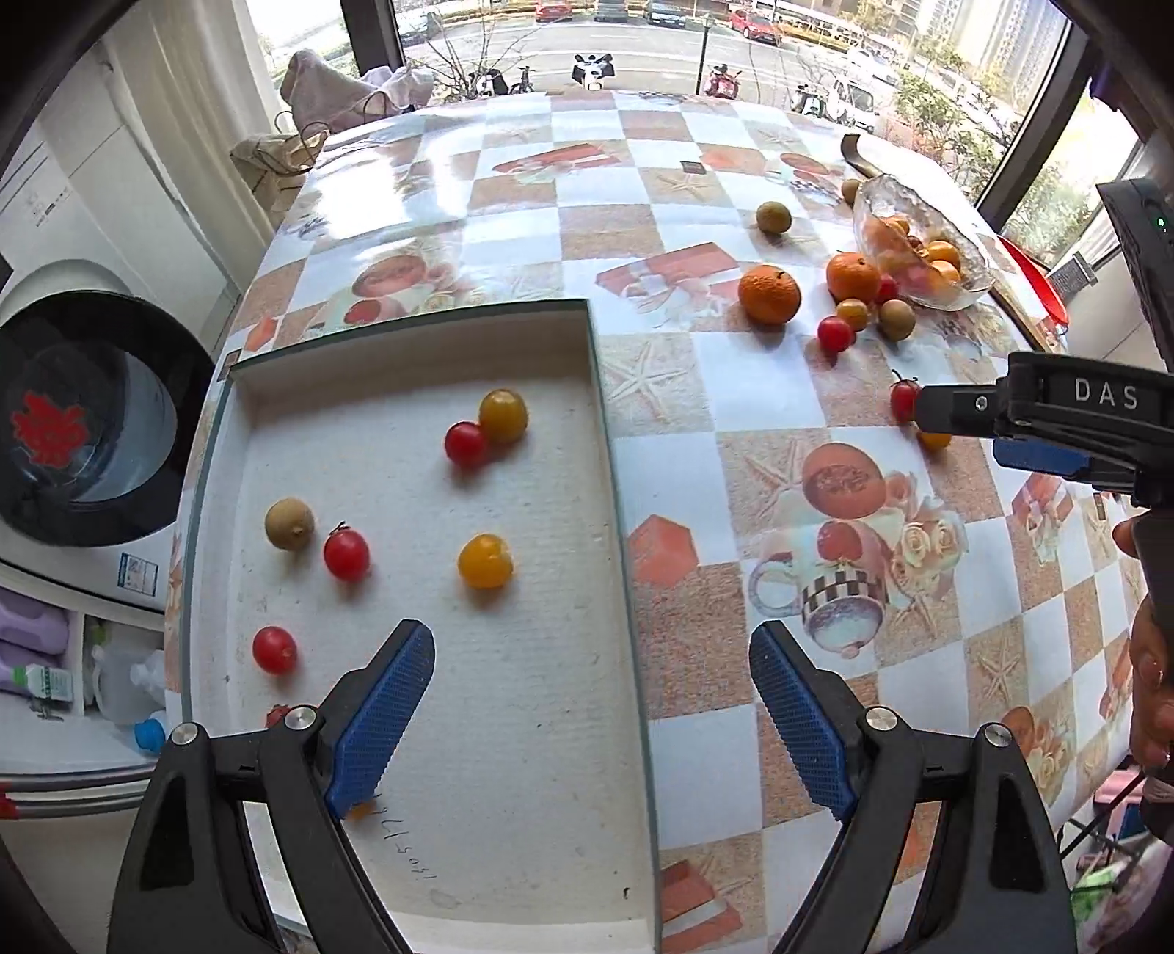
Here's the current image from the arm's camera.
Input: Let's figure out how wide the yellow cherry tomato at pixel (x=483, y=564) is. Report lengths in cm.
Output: Maybe 2.2 centimeters.
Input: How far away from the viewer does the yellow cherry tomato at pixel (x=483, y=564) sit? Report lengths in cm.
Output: Roughly 17.0 centimeters.
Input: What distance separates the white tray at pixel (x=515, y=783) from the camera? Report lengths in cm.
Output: Close to 15.6 centimeters.
